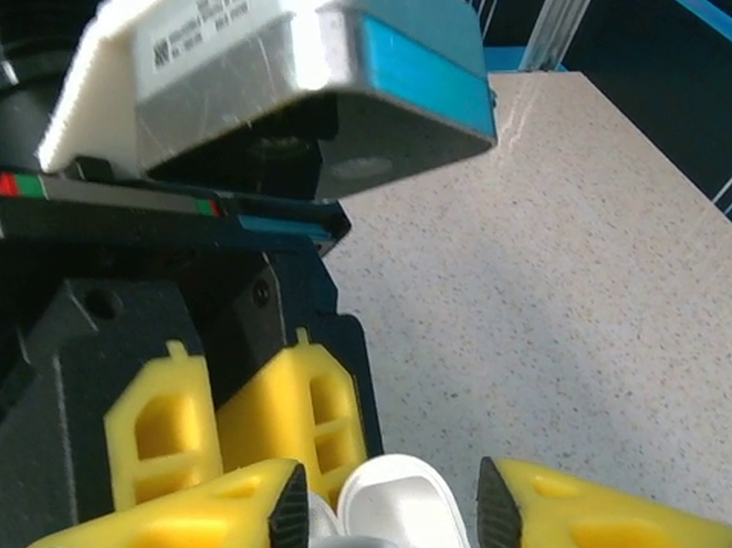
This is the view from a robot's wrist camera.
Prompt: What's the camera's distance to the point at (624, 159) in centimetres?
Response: 66.8 cm

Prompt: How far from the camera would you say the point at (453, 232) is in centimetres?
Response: 53.1 cm

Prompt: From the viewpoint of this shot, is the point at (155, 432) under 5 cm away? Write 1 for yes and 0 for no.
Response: 0

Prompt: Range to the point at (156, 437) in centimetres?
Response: 10.1 cm

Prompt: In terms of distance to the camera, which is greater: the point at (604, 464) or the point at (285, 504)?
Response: the point at (604, 464)

